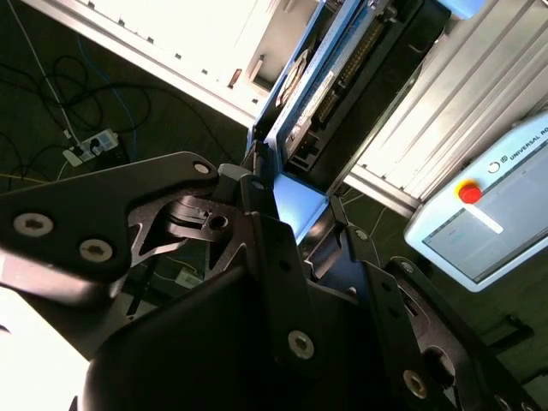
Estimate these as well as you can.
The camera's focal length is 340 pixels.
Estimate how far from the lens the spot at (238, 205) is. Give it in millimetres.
107 millimetres or so.
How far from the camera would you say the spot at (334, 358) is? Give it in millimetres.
73 millimetres, roughly.
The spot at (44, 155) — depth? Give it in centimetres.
I'd say 139.6 centimetres.
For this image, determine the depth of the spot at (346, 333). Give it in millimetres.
Depth: 82 millimetres.
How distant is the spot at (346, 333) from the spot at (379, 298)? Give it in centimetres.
My estimate is 1.5 centimetres.
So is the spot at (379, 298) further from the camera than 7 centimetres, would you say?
Yes
